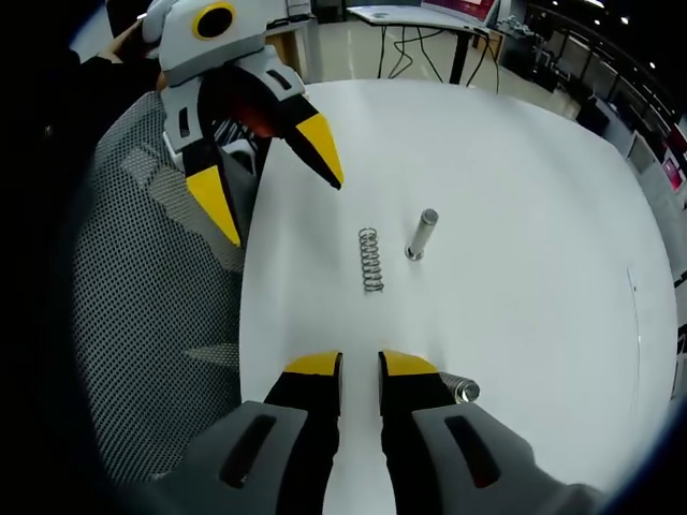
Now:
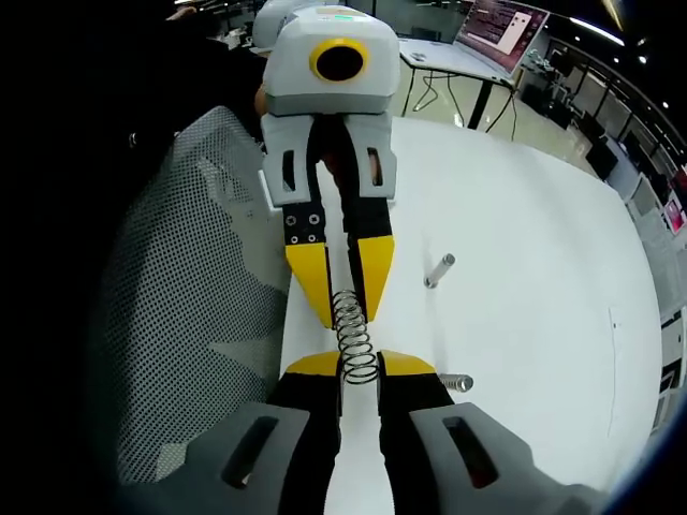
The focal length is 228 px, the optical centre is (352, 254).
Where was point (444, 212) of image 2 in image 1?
[426, 167]
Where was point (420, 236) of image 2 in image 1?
[396, 197]
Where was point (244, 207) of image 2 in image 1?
[180, 193]
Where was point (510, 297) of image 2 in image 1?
[520, 264]
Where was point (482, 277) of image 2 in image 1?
[482, 240]
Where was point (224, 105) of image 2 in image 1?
[151, 91]
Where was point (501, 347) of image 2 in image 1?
[516, 329]
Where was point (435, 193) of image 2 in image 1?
[412, 148]
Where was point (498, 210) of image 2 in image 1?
[492, 162]
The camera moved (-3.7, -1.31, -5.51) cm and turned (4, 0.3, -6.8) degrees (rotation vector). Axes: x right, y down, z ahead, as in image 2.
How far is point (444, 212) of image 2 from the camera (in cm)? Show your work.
In image 1: (426, 167)
Lens distortion: too large to triangulate
Depth by eye ≈ 30.1 cm
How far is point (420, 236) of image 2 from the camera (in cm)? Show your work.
In image 1: (396, 197)
Lens distortion: small
Corrected for the turn = (396, 197) rotated by (-4, -0.3, 6.8) degrees = (400, 219)
Parallax in x = 400 - 420 = -20 px
Pixels from centre = 400 - 352 = 48 px
Depth = (focal length × move right - pixels from centre × move ahead) / parallax = (228 × (-3.7) - 48 × (-5.51)) / (-20) = (-843.6 - (-264.48)) / (-20) = -579.12 / (-20) = 29.0 cm
